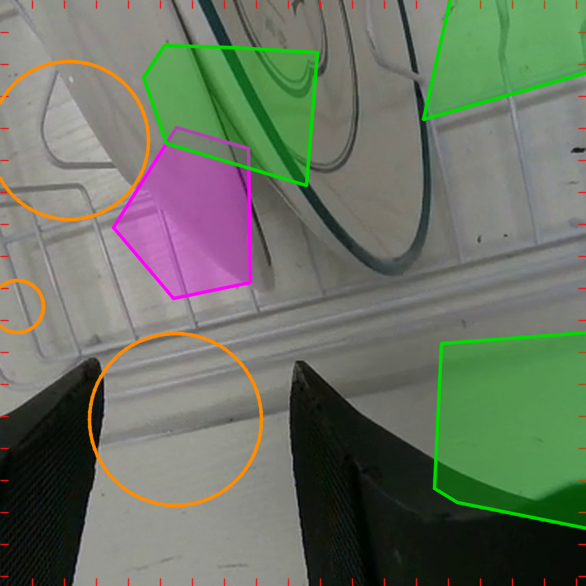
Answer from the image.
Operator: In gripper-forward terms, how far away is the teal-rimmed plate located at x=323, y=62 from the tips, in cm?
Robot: 10.5
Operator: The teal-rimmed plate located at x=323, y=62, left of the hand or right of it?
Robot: right
